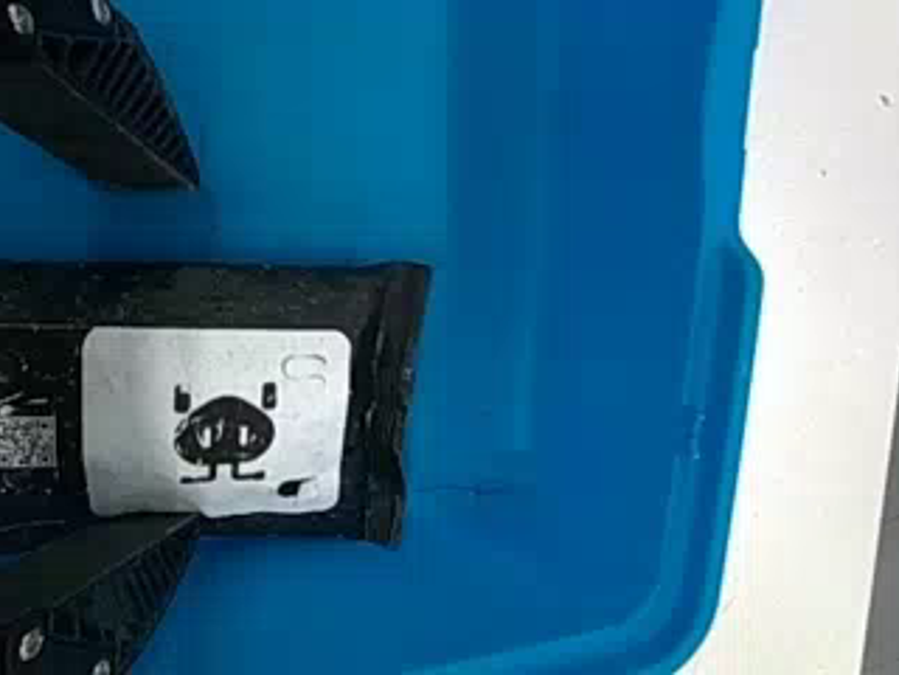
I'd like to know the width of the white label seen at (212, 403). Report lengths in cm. Approximately 6.6 cm
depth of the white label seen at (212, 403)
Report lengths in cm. Approximately 15.9 cm
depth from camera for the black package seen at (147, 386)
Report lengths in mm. Approximately 154 mm
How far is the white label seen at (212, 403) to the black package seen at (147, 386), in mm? Approximately 16 mm
